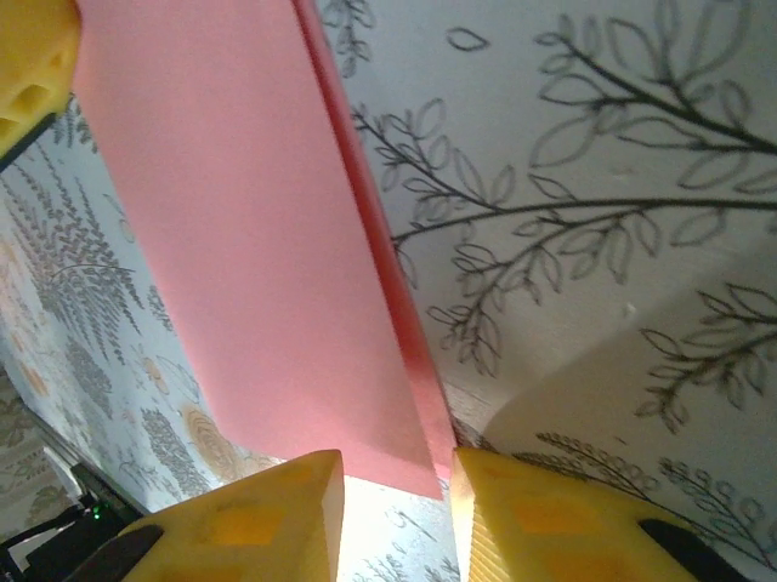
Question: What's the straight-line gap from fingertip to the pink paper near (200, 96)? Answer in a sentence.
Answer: From the end effector fingertips to the pink paper near (200, 96) it is 3.4in.

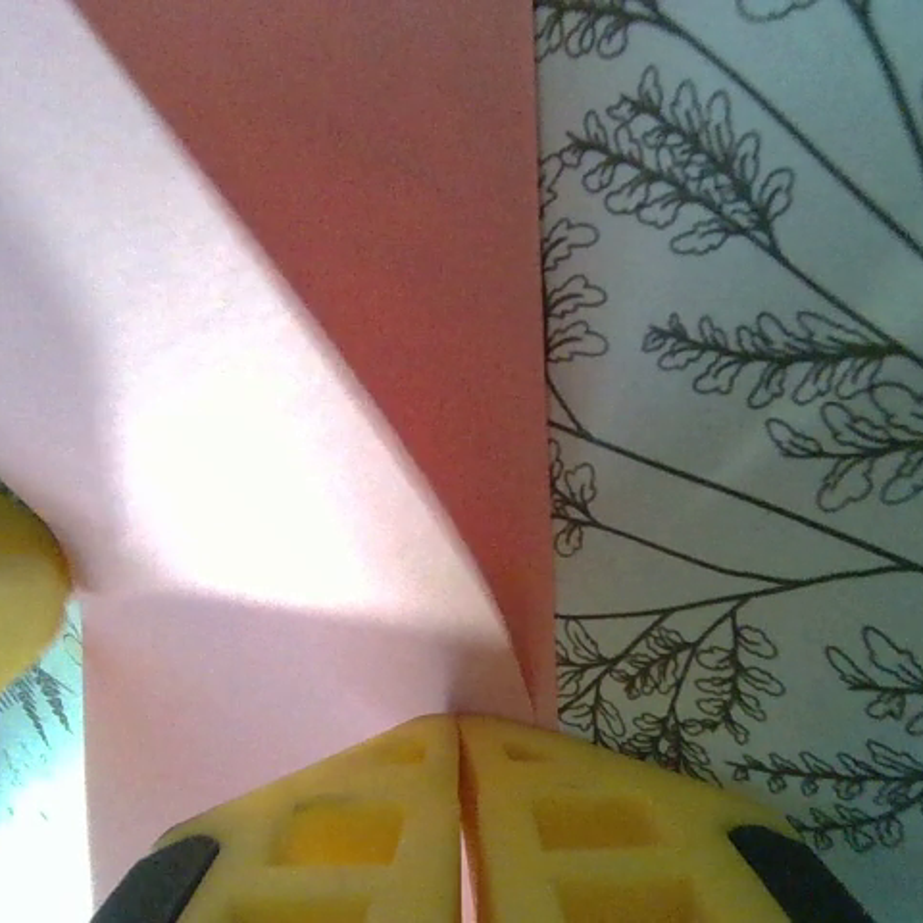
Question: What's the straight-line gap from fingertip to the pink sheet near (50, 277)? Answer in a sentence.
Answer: From the end effector fingertips to the pink sheet near (50, 277) it is 3.2in.

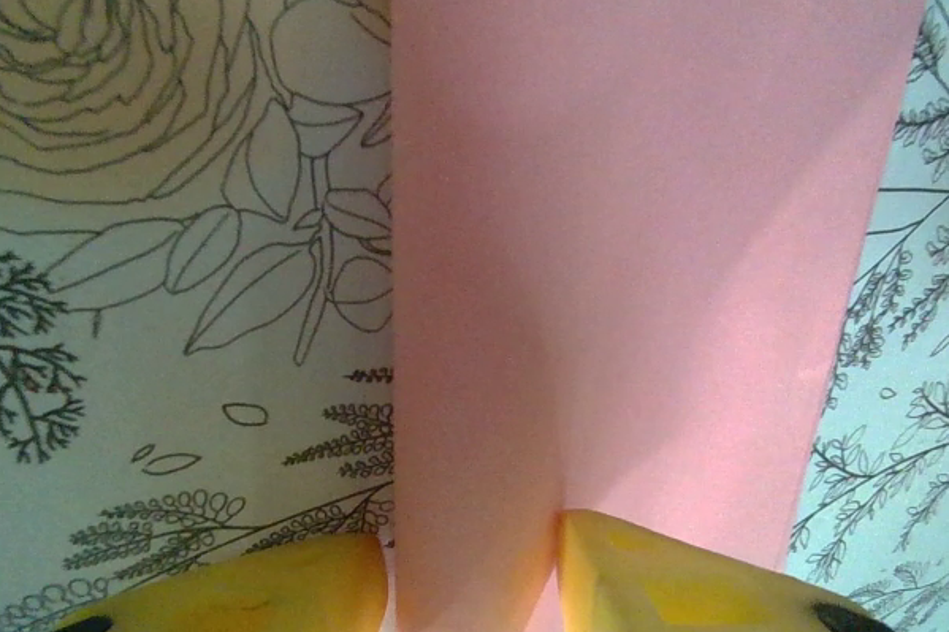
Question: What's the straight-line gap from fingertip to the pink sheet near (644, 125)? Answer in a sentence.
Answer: From the end effector fingertips to the pink sheet near (644, 125) it is 2.6in.

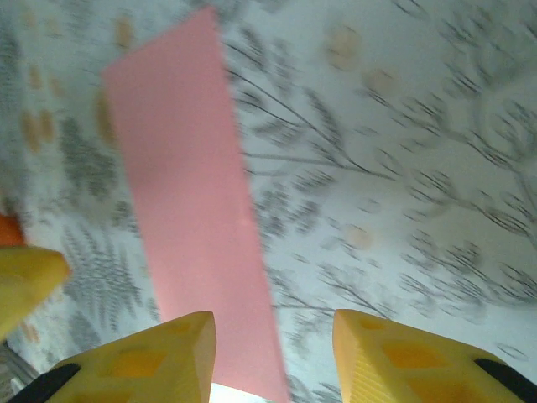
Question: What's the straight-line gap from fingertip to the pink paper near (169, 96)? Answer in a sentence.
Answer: From the end effector fingertips to the pink paper near (169, 96) it is 5.1in.

